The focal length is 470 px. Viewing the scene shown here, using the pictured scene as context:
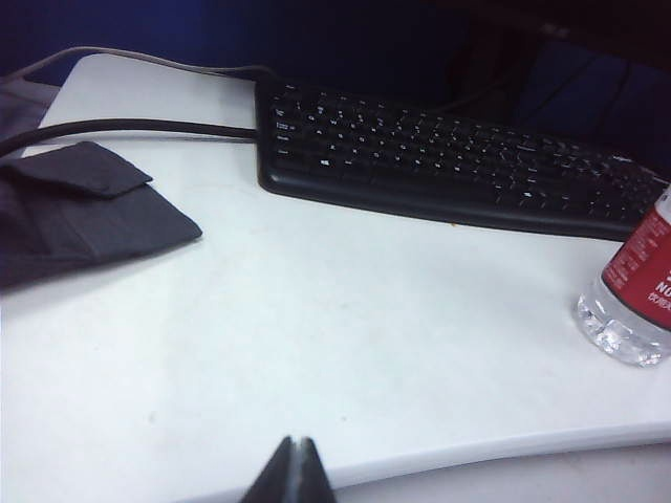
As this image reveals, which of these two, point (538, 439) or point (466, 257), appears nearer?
point (538, 439)

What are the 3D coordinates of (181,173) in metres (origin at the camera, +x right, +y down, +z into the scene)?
(-0.112, -0.055, 0.328)

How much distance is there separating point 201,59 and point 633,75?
1.898 ft

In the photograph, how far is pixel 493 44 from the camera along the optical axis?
0.460 m

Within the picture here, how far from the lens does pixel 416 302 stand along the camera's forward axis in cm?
29.1

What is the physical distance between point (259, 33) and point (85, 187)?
29.2 cm

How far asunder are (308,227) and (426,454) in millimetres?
163

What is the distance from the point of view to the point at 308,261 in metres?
0.292

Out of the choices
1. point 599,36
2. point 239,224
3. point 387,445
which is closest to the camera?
point 387,445

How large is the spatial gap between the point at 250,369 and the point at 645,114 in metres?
0.745

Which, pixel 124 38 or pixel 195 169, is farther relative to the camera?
pixel 124 38

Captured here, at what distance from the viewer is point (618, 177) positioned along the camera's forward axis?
19.13 inches

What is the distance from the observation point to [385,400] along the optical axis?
227 mm

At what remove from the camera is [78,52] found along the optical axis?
1.503 feet

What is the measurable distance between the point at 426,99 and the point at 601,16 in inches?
7.72

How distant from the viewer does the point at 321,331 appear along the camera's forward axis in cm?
25.0

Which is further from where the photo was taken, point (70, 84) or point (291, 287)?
point (70, 84)

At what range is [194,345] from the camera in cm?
22.2

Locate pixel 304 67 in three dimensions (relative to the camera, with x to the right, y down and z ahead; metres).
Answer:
(-0.043, -0.202, 0.520)

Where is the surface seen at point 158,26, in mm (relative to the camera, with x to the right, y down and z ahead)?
(-179, -219, 463)

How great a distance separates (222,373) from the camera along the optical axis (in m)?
0.214

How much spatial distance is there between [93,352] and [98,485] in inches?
2.32

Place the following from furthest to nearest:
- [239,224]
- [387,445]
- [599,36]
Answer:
[599,36]
[239,224]
[387,445]
